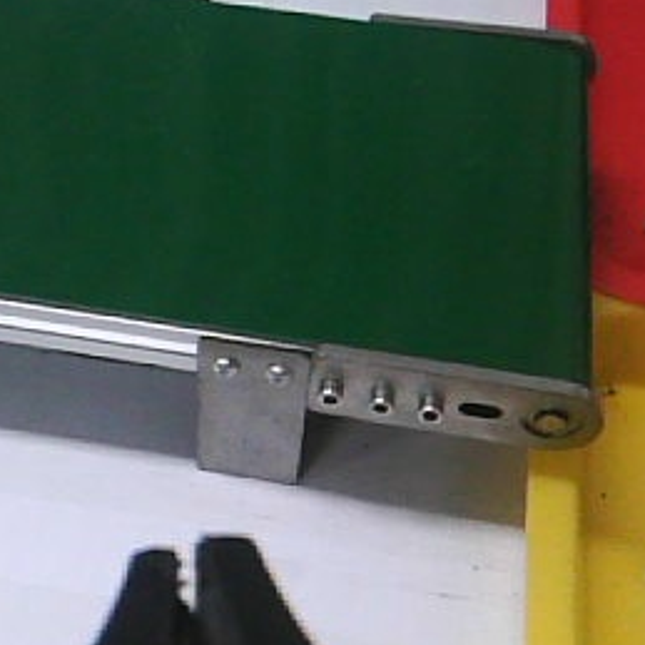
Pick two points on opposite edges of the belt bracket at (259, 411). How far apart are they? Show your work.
Actual size: about 3.3 cm
Opposite edges: (197, 404), (304, 417)
Size in the image = sqrt((304 - 197)^2 + (417 - 404)^2) = 108 px
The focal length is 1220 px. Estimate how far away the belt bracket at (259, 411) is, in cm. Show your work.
Depth = focal length * actual size / size in the image = 1220 * 3.3 / 108 = 37.3 cm
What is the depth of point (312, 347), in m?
0.35
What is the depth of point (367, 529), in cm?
38.8
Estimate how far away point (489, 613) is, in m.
0.37
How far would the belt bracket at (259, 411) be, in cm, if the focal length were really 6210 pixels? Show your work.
Depth = focal length * actual size / size in the image = 6210 * 3.3 / 108 = 189.8 cm
